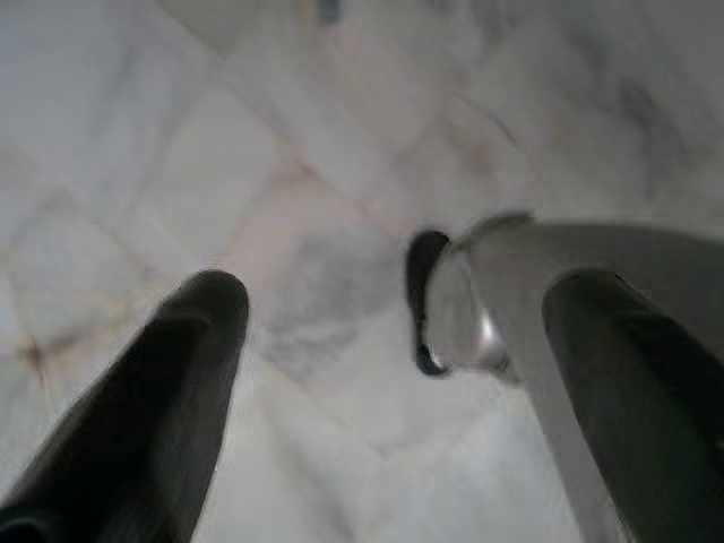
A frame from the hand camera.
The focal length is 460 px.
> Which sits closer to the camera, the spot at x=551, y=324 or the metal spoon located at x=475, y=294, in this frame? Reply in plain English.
The spot at x=551, y=324 is the nearer one.
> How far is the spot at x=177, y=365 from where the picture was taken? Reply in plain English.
The camera is 6.6 cm from the spot at x=177, y=365.
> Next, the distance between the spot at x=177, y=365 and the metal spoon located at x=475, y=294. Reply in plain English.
They're about 22.3 cm apart.
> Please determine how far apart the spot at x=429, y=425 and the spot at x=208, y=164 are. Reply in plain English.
My estimate is 45.6 cm.
